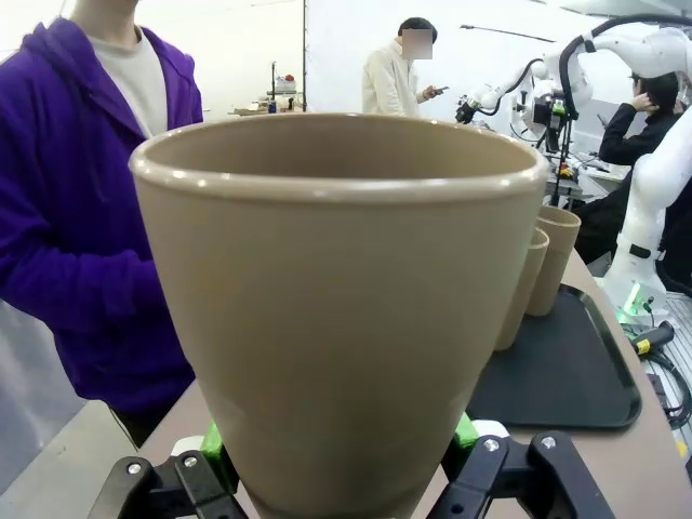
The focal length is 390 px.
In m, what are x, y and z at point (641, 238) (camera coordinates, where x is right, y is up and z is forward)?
(0.706, 0.059, 0.734)

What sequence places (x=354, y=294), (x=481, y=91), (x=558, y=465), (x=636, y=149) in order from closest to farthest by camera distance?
1. (x=354, y=294)
2. (x=558, y=465)
3. (x=636, y=149)
4. (x=481, y=91)

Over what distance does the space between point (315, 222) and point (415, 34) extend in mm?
2494

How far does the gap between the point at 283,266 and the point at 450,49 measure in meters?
3.379

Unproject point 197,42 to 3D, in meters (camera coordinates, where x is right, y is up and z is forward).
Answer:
(-1.895, 2.868, 4.283)

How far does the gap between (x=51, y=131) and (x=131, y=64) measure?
17.3cm

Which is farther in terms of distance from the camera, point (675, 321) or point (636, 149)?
point (636, 149)

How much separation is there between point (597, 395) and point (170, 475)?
1.609 ft

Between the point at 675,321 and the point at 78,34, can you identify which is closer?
the point at 78,34

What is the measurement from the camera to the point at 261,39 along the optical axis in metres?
4.051

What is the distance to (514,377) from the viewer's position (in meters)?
0.440

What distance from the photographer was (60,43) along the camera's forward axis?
1.199ft

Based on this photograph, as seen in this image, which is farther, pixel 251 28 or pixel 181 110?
pixel 251 28

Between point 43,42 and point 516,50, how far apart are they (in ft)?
10.703

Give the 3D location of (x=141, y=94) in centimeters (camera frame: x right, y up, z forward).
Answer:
(-29.6, 24.7, 48.3)

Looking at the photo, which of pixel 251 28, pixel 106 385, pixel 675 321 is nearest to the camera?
pixel 106 385

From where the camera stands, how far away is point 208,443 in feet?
0.325

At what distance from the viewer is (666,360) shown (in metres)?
0.626

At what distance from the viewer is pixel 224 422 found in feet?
0.257

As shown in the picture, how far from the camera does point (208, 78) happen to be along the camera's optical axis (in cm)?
445.2

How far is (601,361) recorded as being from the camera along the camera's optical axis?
1.485 feet

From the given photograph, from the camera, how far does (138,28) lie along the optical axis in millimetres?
512

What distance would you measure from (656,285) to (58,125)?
4.058ft
